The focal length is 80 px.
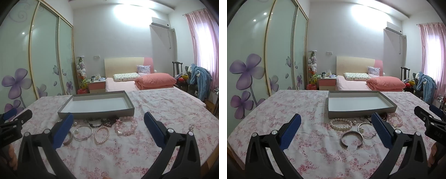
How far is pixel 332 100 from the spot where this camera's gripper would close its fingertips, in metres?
0.325

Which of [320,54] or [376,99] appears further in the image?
[320,54]

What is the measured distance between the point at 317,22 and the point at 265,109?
2627mm

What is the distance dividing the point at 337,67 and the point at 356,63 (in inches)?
22.24

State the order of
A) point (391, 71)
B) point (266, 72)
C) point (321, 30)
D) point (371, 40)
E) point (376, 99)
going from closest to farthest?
point (376, 99) < point (266, 72) < point (321, 30) < point (371, 40) < point (391, 71)

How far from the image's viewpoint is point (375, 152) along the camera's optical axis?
16.6cm

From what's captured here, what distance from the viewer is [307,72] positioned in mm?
2359

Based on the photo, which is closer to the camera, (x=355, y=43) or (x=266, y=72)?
(x=266, y=72)

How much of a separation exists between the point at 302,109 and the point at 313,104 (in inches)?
2.47

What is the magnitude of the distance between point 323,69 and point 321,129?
7.469 feet

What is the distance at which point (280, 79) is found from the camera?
3.578 ft

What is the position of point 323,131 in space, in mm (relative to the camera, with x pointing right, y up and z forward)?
(-41, -135, 252)

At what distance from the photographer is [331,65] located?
7.778 feet

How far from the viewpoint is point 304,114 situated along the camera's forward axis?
324 mm

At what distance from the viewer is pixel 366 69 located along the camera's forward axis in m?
2.380

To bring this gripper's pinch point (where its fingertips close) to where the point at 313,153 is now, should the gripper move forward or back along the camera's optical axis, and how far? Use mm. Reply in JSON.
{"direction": "forward", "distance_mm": 38}

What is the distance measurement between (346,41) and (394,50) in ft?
5.824

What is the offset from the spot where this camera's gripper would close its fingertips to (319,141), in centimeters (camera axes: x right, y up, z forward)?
(-5.0, -11.5, 8.0)

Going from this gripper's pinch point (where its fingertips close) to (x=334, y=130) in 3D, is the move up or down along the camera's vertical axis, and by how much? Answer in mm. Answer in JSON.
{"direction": "down", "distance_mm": 100}

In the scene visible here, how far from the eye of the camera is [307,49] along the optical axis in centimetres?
216.7

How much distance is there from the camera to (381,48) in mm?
2250

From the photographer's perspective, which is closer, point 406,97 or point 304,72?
point 406,97

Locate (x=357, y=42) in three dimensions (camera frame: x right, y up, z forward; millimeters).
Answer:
(645, 1380, 2187)

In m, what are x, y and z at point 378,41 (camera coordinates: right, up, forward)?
(1.371, 1.564, 2.169)

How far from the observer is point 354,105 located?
0.413 meters

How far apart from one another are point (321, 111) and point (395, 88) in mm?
1474

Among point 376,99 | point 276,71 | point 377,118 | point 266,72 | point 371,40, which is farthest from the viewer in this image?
point 371,40
